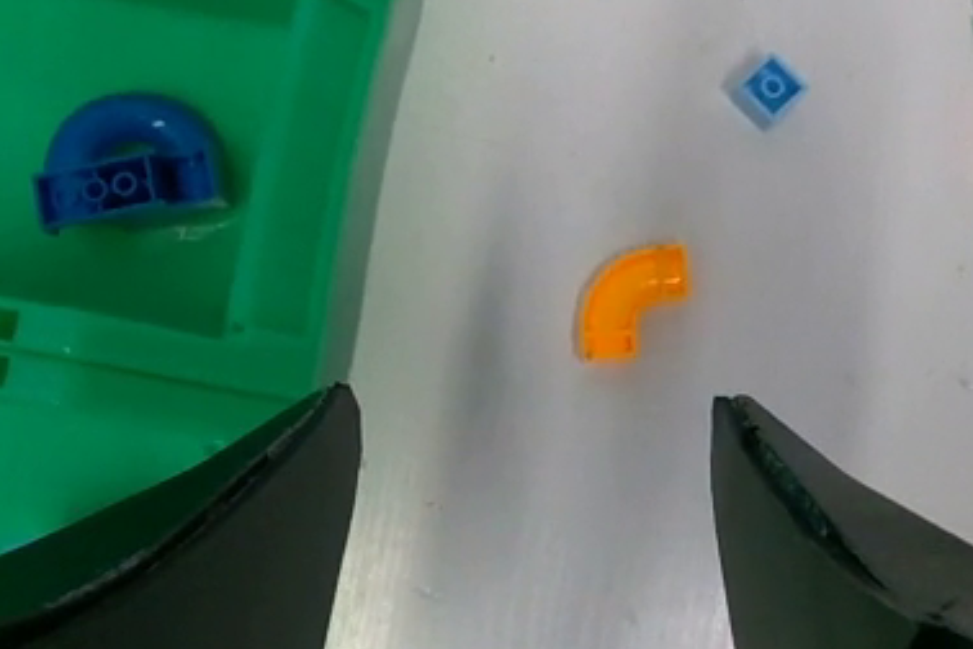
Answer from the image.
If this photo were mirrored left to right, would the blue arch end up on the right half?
yes
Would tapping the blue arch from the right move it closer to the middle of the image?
no
